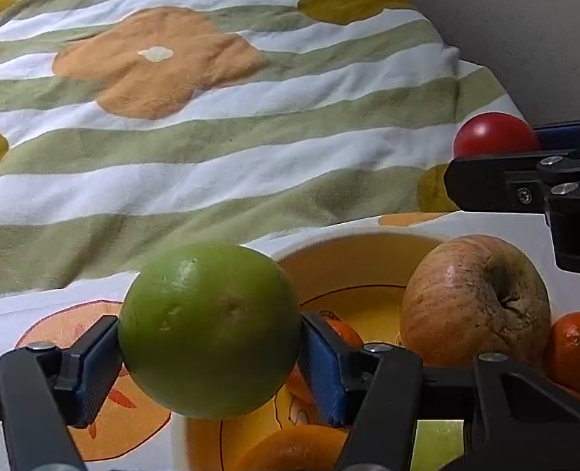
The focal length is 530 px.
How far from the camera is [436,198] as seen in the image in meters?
0.58

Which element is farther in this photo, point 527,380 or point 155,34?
point 155,34

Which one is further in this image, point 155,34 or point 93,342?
point 155,34

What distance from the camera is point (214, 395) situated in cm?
12.2

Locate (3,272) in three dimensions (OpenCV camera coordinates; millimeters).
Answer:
(-266, 38, 441)

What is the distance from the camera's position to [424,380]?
10.1 cm

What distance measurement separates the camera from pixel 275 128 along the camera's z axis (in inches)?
24.82

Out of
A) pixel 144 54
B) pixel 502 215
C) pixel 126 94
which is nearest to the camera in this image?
pixel 502 215

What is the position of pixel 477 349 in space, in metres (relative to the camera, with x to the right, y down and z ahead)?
(0.075, 0.045, 0.196)

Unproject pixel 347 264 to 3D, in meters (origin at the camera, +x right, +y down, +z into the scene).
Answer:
(0.028, 0.014, 0.260)

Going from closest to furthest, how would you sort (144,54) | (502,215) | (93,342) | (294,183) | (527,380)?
(527,380) → (93,342) → (502,215) → (294,183) → (144,54)

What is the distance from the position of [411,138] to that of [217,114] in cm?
24.3

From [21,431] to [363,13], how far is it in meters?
0.85

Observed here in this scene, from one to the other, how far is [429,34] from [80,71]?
52.1 cm

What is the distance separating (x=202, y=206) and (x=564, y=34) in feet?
2.20

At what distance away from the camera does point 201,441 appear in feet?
0.64

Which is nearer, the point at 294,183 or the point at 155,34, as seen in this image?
the point at 294,183

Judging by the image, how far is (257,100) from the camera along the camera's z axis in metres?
0.66

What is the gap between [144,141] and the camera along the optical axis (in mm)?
586

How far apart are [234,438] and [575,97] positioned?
826 millimetres

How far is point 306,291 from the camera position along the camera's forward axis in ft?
0.83

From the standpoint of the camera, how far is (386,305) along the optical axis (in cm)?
26.6

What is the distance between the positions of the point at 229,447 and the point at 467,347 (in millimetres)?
105
